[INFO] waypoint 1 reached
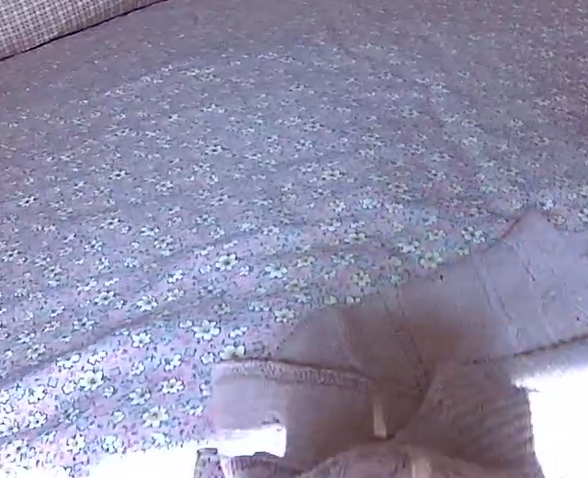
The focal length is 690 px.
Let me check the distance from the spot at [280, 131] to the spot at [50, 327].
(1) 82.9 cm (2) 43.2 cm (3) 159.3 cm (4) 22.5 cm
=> 4
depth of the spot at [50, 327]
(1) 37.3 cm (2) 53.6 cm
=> 1
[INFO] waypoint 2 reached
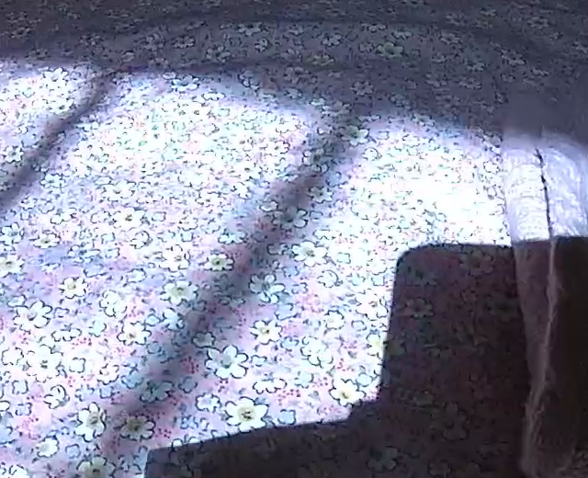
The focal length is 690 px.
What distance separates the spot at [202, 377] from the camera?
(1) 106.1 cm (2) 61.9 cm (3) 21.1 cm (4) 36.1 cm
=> 3
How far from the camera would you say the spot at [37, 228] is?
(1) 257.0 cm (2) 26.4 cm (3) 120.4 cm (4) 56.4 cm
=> 2
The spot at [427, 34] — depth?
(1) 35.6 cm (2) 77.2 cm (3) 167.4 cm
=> 1
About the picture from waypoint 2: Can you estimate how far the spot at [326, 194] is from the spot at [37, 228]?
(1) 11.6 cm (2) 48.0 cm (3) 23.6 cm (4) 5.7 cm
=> 1
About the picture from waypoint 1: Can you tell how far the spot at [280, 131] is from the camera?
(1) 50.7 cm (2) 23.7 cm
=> 1
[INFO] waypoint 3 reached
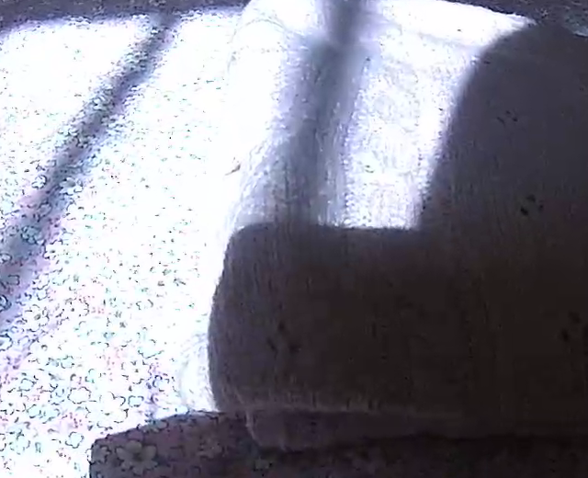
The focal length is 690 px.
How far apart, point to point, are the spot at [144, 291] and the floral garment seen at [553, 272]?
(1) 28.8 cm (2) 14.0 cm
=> 2
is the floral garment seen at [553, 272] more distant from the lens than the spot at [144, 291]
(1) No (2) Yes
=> 1
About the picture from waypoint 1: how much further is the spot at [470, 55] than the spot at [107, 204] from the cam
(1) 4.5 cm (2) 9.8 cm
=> 2
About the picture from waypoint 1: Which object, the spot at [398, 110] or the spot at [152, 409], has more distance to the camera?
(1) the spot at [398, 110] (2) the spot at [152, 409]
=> 1
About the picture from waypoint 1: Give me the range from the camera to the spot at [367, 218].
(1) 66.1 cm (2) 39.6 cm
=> 2
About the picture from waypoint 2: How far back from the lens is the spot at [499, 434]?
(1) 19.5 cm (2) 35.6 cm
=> 1
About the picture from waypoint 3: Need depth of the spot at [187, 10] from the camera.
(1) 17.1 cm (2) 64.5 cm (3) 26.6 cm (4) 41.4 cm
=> 4
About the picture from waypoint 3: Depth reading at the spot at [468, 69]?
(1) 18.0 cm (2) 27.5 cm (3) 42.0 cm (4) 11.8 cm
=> 2
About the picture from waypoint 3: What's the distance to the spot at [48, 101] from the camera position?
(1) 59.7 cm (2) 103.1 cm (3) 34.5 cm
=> 3
